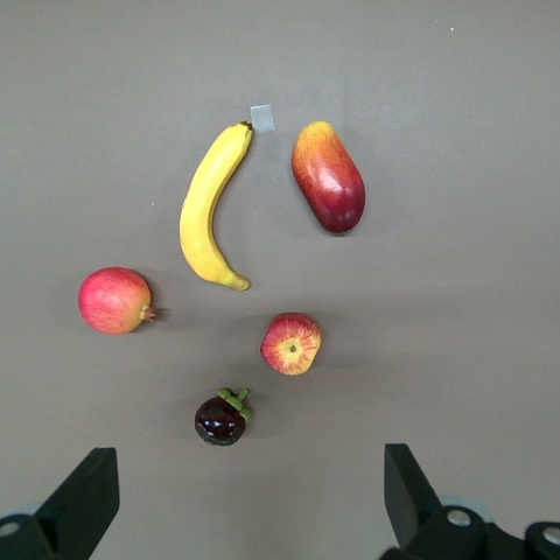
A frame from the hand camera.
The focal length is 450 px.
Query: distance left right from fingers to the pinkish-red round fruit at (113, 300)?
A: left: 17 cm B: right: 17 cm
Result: A
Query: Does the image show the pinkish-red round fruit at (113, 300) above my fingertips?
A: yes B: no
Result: A
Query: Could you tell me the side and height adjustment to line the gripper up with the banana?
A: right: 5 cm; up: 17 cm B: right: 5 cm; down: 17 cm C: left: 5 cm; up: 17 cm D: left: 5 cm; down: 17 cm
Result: C
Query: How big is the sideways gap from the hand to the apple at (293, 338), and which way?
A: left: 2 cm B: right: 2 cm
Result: B
